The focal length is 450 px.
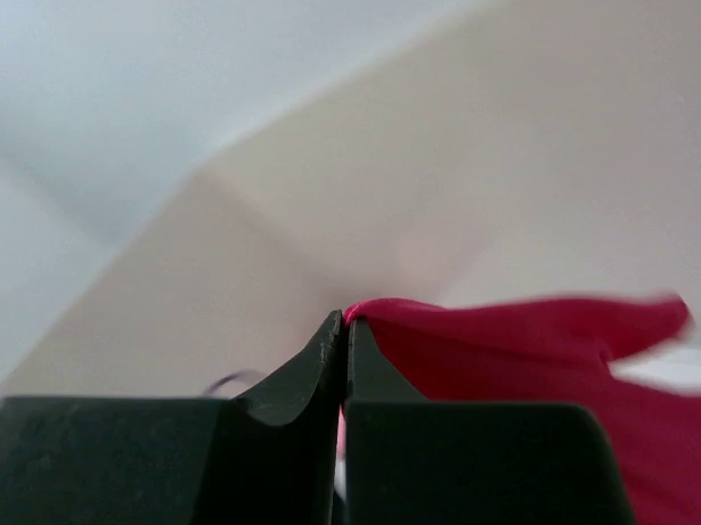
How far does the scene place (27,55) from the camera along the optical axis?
803mm

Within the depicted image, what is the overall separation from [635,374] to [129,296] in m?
0.830

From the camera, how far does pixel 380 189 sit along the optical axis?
25.10 inches

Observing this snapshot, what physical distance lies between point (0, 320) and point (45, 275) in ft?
0.447

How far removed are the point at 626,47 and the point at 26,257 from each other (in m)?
1.263

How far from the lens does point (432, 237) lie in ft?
2.213

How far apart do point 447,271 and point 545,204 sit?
24.8 cm

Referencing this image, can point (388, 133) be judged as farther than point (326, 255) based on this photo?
No

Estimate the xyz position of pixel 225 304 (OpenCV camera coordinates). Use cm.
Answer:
(-25.7, 8.7, 92.8)

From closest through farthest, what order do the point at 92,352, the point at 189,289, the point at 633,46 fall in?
1. the point at 633,46
2. the point at 92,352
3. the point at 189,289

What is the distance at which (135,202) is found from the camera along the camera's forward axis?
41.75 inches

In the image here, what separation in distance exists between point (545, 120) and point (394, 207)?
27.0cm

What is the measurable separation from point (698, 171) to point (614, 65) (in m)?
0.137

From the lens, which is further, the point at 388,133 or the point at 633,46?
the point at 388,133

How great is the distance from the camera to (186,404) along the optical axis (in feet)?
0.114

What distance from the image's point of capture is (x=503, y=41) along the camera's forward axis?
1.273ft

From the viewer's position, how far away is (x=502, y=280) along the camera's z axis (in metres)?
0.691

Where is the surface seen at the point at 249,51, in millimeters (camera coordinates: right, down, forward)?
(-132, -274, 583)

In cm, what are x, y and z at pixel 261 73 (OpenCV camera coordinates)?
(-11.9, -25.3, 60.0)

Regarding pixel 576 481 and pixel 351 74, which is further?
pixel 351 74

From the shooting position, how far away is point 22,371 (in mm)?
702

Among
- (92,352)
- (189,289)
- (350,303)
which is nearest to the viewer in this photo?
(92,352)

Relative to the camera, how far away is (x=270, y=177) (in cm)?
75.4
